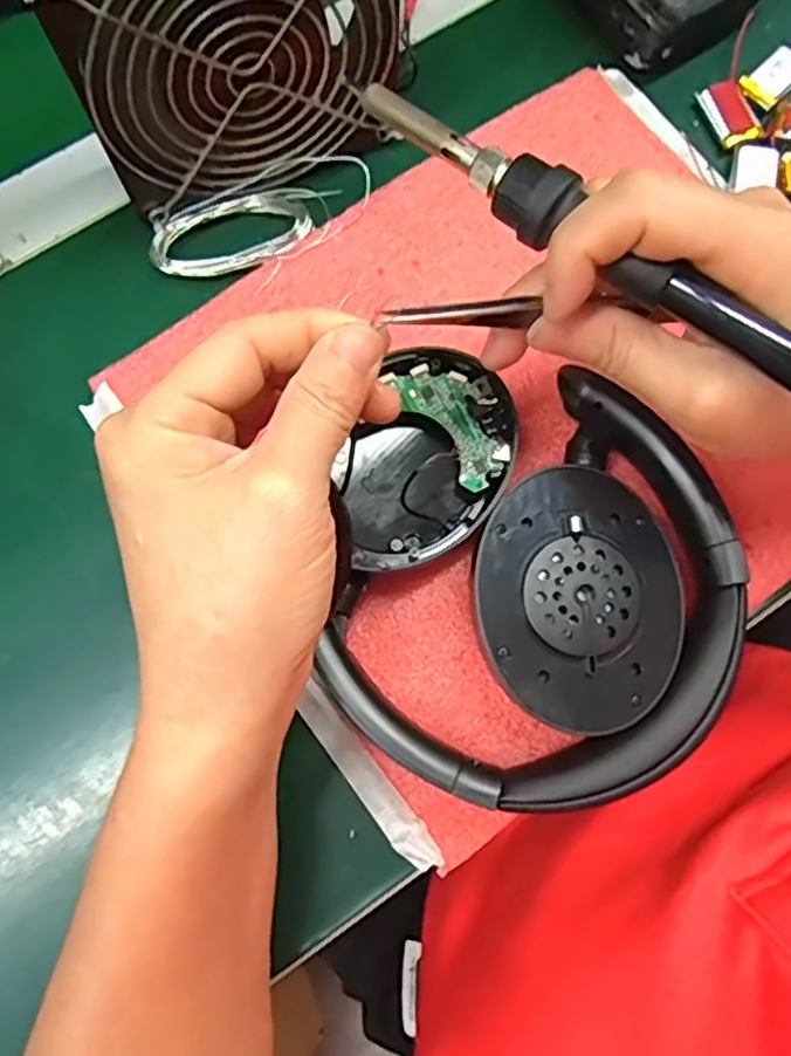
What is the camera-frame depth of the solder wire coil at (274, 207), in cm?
30.8
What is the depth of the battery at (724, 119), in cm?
33.4
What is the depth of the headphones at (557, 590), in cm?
26.6
